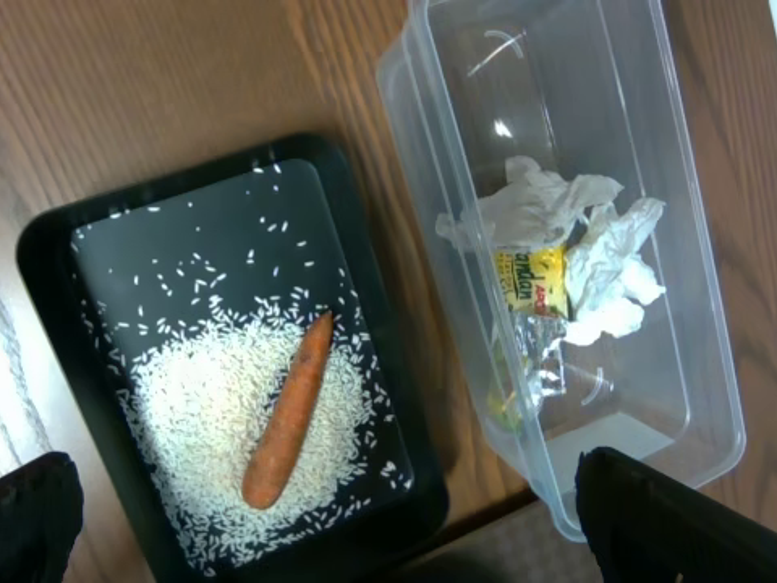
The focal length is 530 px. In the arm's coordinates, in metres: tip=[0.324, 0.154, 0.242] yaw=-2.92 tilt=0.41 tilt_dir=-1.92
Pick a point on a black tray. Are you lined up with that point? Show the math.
Black tray: pixel (99, 242)
Spot straight below the gripper: (233, 301)
Error right in the picture ≈ -0.080 m
Error up in the picture ≈ 0.037 m
Picture right, in the arm's axes = (cos(yaw), sin(yaw)) = (cos(-2.92), sin(-2.92)) = (-0.976, -0.220)
Picture up, in the arm's axes = (-sin(yaw), cos(yaw)) = (0.220, -0.976)
Move = error right × picture right + error up × picture up = -0.080 × (-0.976, -0.220) + 0.037 × (0.220, -0.976) = (0.086, -0.019) m
Target = tip + move = (0.324, 0.154) + (0.086, -0.019) = (0.410, 0.135) m
Distance to move = √(0.086² + (-0.019)²) = 0.088 m
Lined up (within 0.02 m)? 0.088 ≥ 0.02, so no
